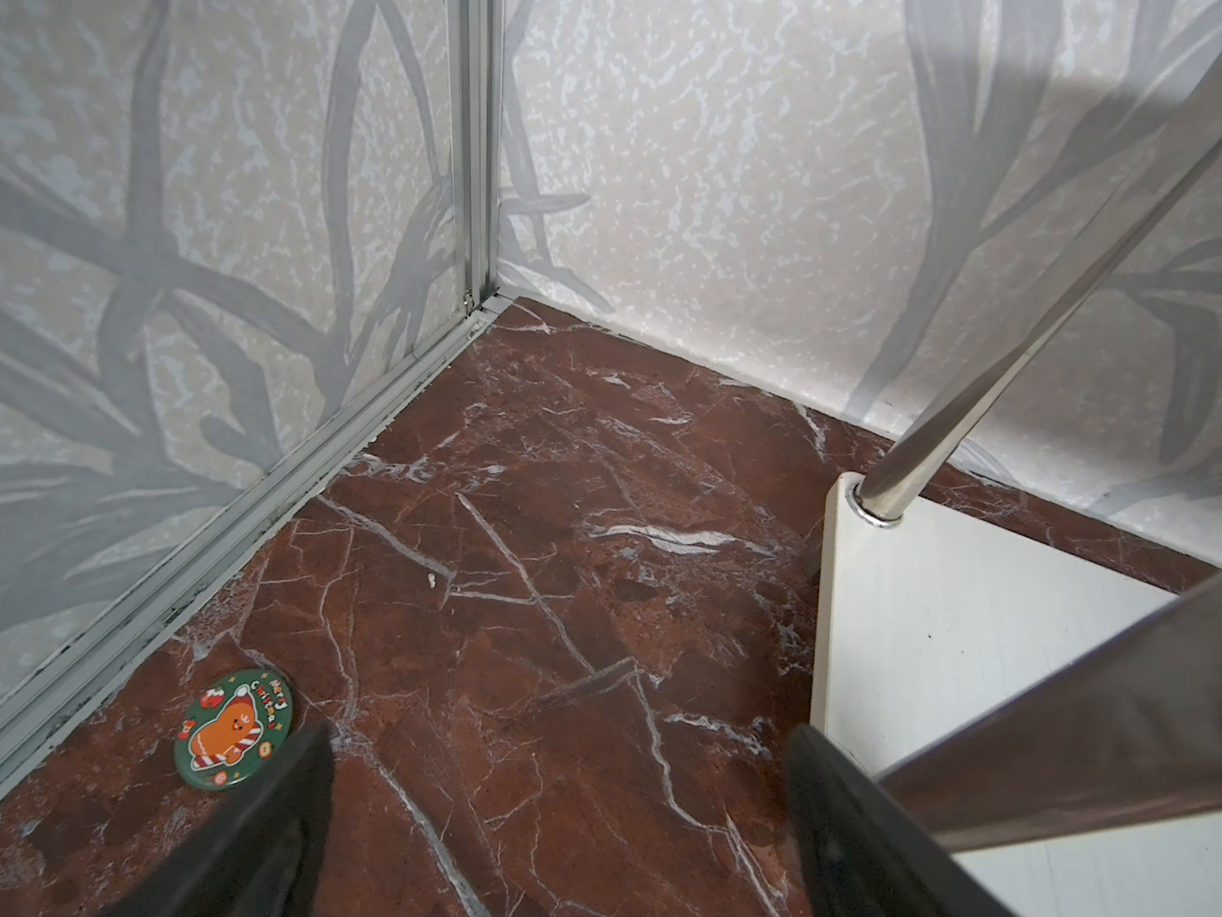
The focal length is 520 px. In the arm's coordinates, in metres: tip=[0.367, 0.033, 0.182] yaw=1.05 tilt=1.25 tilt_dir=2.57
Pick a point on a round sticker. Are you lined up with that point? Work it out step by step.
Round sticker: at (234, 730)
Going straight down, the gripper lands at: (503, 907)
Offset right in the picture: about -0.128 m
Offset up in the picture: about 0.059 m
Picture right, in the arm's axes = (cos(yaw), sin(yaw)) = (cos(1.05), sin(1.05)) = (0.498, 0.867)
Picture up, in the arm's axes = (-sin(yaw), cos(yaw)) = (-0.867, 0.498)
Move = offset right * picture right + offset up * picture up = -0.128 * (0.498, 0.867) + 0.059 * (-0.867, 0.498) = (-0.115, -0.082) m
Target = tip + move = (0.367, 0.033) + (-0.115, -0.082) = (0.252, -0.049) m
Length of the move = sqrt((-0.115)^2 + (-0.082)^2) = 0.141 m
Lined up (within 0.02 m)? 0.141 >= 0.02, so no
